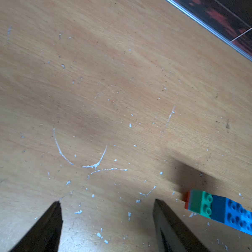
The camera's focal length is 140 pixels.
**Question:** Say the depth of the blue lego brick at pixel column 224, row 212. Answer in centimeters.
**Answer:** I'd estimate 23 centimeters.

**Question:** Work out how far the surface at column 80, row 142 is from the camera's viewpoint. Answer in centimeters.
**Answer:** It's roughly 24 centimeters from the lens.

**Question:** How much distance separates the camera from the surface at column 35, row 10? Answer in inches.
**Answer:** About 10 inches.

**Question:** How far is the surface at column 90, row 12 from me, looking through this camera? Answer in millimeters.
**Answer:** The surface at column 90, row 12 sits about 299 millimeters away.

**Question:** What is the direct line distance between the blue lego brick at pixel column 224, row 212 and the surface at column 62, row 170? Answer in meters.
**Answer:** Looks like 0.25 meters.

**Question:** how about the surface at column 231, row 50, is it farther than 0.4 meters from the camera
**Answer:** Yes.

